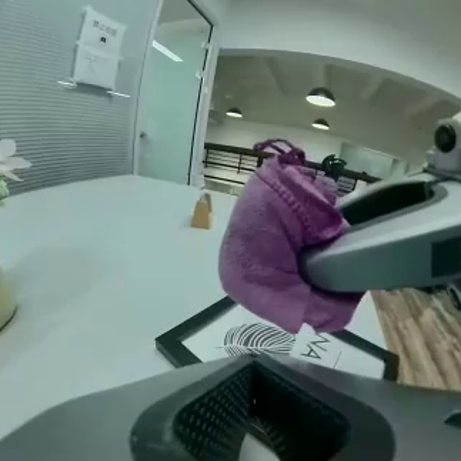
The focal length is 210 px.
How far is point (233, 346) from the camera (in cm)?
19.4
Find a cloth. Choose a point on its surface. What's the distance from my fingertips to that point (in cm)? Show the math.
Where the fingertips would meet: at (266, 345), depth ≈ 11.0 cm
Cloth: at (286, 211), depth ≈ 9.7 cm
Ahead = object depth − fingertip depth = 9.7 − 11.0 = -1.3 cm
Right of the fingertips ≈ 0.8 cm
Down from the fingertips ≈ -6.9 cm
Distance = √(ahead² + right² + down²) = √((-1.3)² + 0.8² + (-6.9)²) = 7.1 cm
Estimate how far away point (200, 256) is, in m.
0.36
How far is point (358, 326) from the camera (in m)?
0.25
